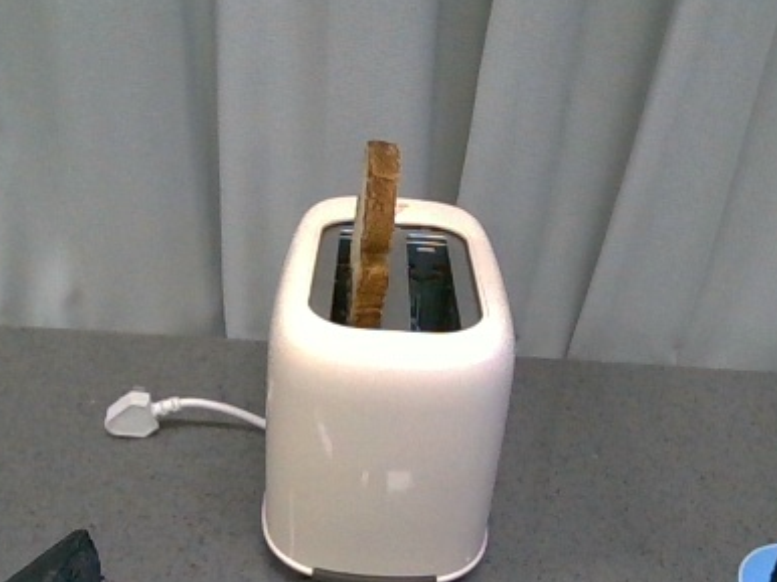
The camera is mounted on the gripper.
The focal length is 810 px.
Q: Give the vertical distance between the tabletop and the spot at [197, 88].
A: 21.1 cm
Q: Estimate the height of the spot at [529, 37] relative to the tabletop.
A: 26.6 cm
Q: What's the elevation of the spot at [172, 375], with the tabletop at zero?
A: 0.0 cm
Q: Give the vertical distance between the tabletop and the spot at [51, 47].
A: 23.6 cm
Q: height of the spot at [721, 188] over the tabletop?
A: 16.9 cm
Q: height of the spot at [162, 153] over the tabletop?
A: 16.2 cm
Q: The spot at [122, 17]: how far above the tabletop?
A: 25.9 cm
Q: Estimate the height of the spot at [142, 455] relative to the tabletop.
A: 0.0 cm
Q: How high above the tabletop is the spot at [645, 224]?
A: 13.7 cm
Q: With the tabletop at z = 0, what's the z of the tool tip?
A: 28.0 cm
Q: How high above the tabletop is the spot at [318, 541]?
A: 4.5 cm
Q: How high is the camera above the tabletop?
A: 35.1 cm
